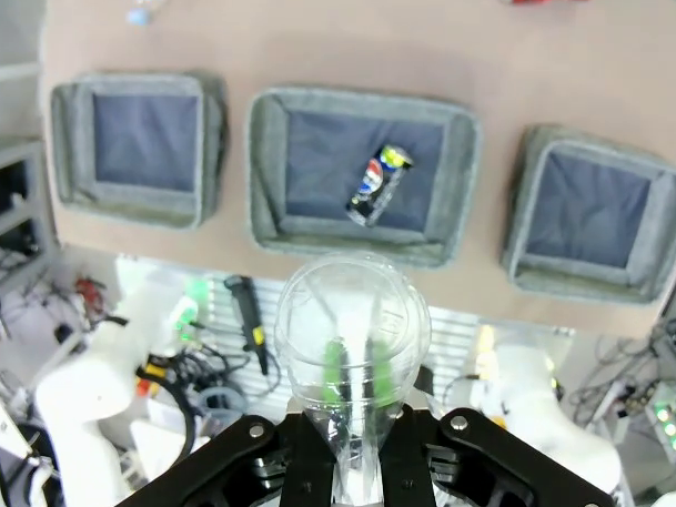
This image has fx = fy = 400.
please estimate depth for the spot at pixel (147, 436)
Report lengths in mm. 1029mm
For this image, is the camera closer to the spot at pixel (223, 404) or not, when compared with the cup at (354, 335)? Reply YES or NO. NO
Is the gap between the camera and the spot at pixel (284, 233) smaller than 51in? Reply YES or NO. YES
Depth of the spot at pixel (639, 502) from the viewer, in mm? 2145mm
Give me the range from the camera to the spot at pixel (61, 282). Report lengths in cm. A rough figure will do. 190cm
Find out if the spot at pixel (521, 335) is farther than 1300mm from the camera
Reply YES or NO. NO
